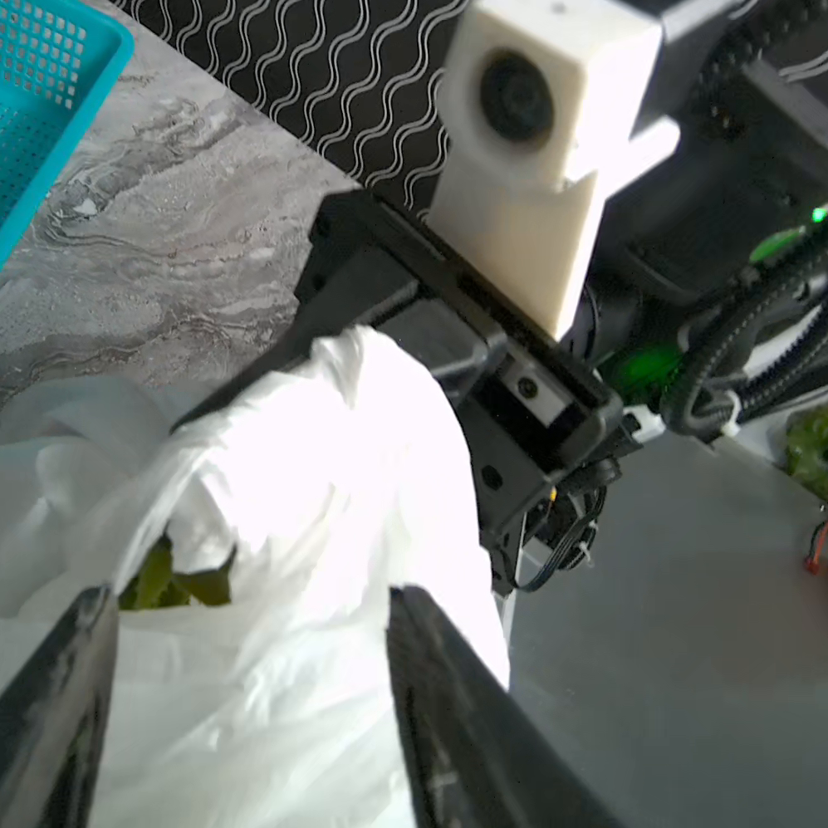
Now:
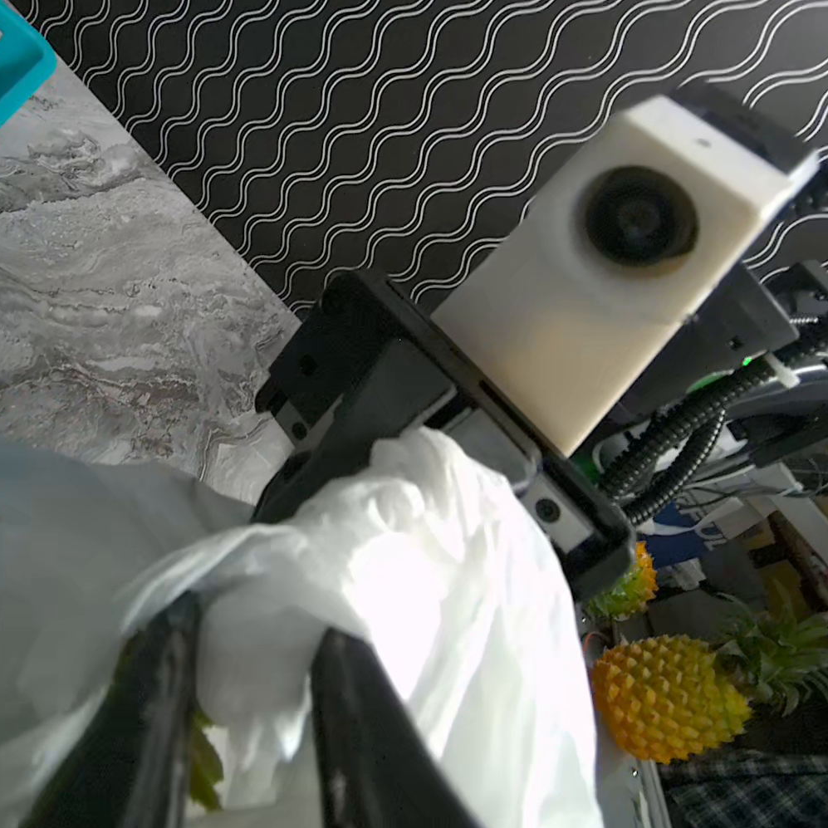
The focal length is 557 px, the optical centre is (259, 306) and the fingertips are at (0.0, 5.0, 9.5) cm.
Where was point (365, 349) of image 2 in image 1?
[338, 262]
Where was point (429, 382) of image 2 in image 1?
[391, 282]
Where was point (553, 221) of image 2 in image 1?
[454, 114]
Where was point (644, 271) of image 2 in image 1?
[529, 148]
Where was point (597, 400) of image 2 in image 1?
[562, 280]
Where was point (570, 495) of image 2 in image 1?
[551, 370]
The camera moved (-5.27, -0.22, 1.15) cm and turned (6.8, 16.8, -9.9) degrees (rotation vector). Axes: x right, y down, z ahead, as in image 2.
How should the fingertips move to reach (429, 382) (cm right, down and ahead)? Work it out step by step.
Same point in image 1: (391, 282)
Lens distortion: small
With the camera's turn undone = (391, 282) rotated by (-6.8, -16.8, 9.9) degrees = (222, 357)
Parallax in x = 222 − 429 = -207 px
Pixels from centre = 222 − 259 = -37 px
Depth = (focal length × move right − pixels from centre × move ahead) ÷ parallax = (557 × (-5.27) − (-37) × 1.15) ÷ (-207) = (-2935.39 − (-42.55)) ÷ (-207) = -2892.84 ÷ (-207) = 14.0 cm
Right of the camera = (x − centre x) × depth ÷ focal length = (429 − 259) × 14.0 ÷ 557 = 4.3 cm
Down from the camera = (y − centre y) × depth ÷ focal length = (382 − 306) × 14.0 ÷ 557 = 1.9 cm
From the fingertips = (right, down, depth) − fingertips = (4.3, 1.9, 14.0) − (0.0, 5.0, 9.5) = (4.3, -3.1, 4.5) cm
Between the fingers? no
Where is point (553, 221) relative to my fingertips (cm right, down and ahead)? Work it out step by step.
Same point in image 1: (454, 114)
Lens distortion: small
With the camera's turn undone = (454, 114) rotated by (-6.8, -16.8, 9.9) degrees = (302, 214)
Parallax in x = 302 − 553 = -251 px
Pixels from centre = 302 − 259 = 43 px
Depth = (focal length × move right − pixels from centre × move ahead) ÷ parallax = (557 × (-5.27) − 43 × 1.15) ÷ (-251) = (-2935.39 − 49.45) ÷ (-251) = -2984.84 ÷ (-251) = 11.9 cm
Right of the camera = (x − centre x) × depth ÷ focal length = (553 − 259) × 11.9 ÷ 557 = 6.3 cm
Down from the camera = (y − centre y) × depth ÷ focal length = (221 − 306) × 11.9 ÷ 557 = -1.8 cm
From the fingertips = (right, down, depth) − fingertips = (6.3, -1.8, 11.9) − (0.0, 5.0, 9.5) = (6.3, -6.8, 2.4) cm
Between the fingers? no
